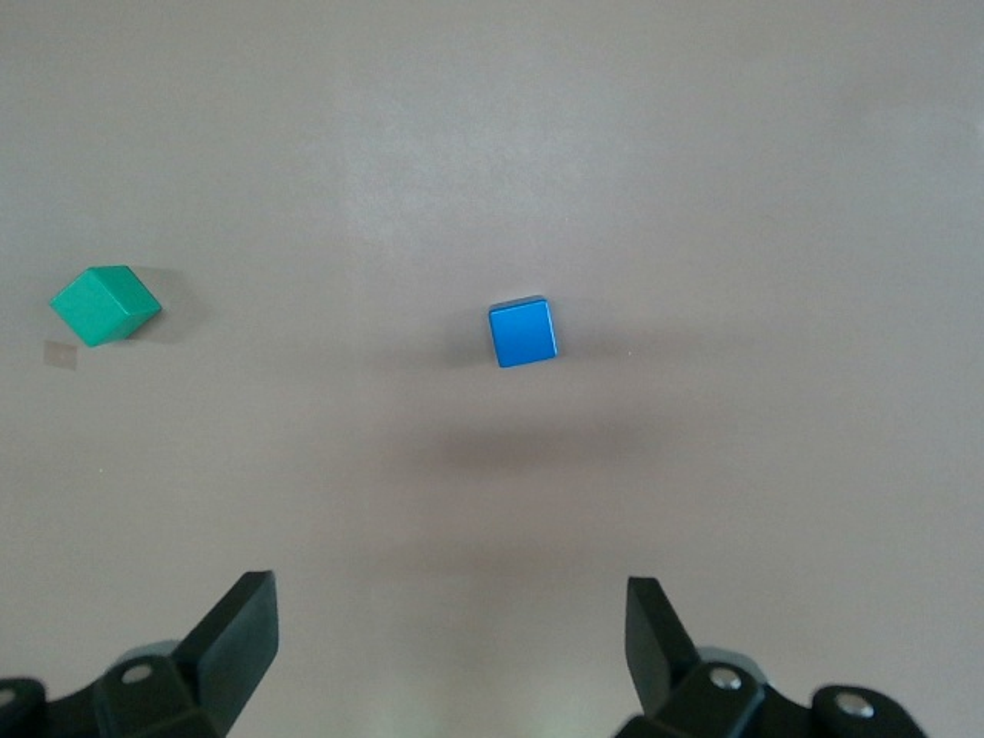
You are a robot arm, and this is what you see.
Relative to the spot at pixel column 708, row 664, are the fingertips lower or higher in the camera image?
higher
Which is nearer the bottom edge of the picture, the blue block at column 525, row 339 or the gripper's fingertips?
the gripper's fingertips
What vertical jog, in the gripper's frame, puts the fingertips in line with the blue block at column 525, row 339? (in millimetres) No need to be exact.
up: 48
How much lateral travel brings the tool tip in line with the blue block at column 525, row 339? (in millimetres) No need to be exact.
right: 38
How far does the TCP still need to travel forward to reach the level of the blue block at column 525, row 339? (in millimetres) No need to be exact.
338
